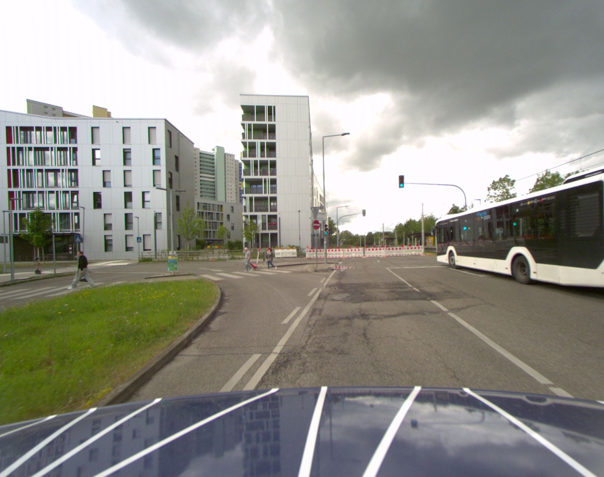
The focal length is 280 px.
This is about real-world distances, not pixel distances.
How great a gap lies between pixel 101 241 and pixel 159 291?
115ft

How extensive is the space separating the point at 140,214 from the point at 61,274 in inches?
666

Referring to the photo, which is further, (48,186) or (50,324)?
(48,186)

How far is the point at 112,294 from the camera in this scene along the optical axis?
9.39 meters

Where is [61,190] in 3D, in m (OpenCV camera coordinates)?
(-31.02, -6.13, 38.30)

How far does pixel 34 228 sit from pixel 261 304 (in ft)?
122

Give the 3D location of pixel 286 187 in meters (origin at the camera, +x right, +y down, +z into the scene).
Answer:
(-2.67, -7.92, 43.57)

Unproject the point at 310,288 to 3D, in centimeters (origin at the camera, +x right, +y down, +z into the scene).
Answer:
(26, 194, 1073)

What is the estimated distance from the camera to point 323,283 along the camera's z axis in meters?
11.9

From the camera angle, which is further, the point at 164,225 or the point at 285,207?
the point at 285,207

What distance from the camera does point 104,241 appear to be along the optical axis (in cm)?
3808

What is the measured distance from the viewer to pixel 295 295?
9284 mm

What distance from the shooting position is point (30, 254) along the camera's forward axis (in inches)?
1511

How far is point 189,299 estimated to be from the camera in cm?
837

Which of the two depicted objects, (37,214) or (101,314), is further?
(37,214)

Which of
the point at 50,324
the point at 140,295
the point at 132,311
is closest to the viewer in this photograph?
the point at 50,324

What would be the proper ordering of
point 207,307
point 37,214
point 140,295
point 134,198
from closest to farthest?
point 207,307 → point 140,295 → point 37,214 → point 134,198

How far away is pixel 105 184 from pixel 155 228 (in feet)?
28.3

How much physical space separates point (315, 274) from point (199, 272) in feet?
31.5

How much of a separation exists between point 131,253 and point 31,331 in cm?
3642

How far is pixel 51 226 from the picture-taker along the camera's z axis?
33.1 metres

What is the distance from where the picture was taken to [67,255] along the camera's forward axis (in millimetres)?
41003

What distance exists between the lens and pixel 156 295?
26.9 feet
